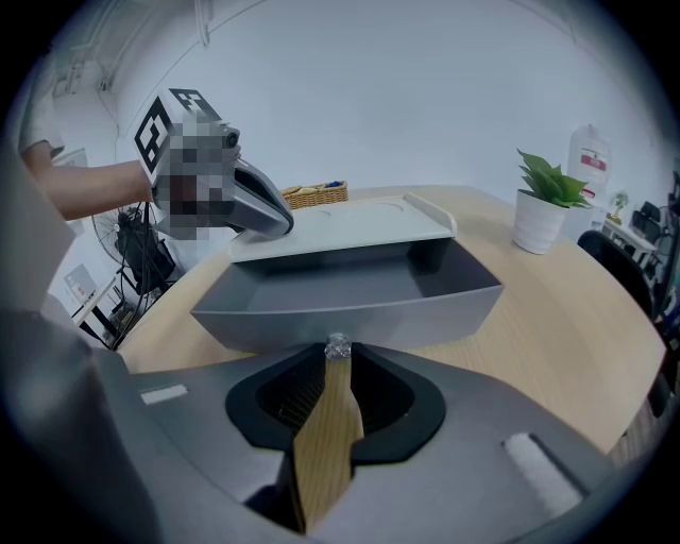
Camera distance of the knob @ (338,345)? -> roughly 104 mm
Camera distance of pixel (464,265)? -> roughly 131 mm
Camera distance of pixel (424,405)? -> roughly 39 mm
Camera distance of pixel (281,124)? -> roughly 647 mm
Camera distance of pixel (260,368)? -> roughly 62 mm
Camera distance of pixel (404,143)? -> roughly 647 mm
